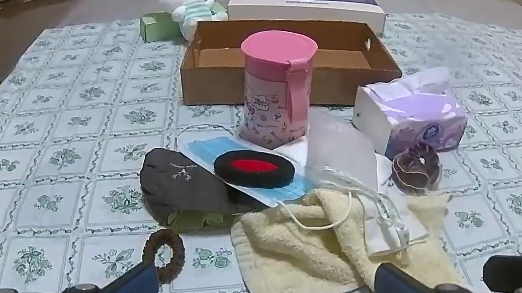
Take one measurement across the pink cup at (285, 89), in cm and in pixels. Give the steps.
True size ~ 8.0 cm
Endpoints: (244, 84), (309, 93)
Size in pixels = sqrt((309 - 244)**2 + (93 - 84)**2) = 66 px
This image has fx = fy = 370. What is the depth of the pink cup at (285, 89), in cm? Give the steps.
Distance from the camera = focal length * true size / size in pixels = 370 * 8.0 / 66 = 44.8 cm
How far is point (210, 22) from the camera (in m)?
0.668
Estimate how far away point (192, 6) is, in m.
0.697
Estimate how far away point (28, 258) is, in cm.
34.0
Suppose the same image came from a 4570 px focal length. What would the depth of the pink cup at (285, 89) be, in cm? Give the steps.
Distance from the camera = focal length * true size / size in pixels = 4570 * 8.0 / 66 = 553.9 cm
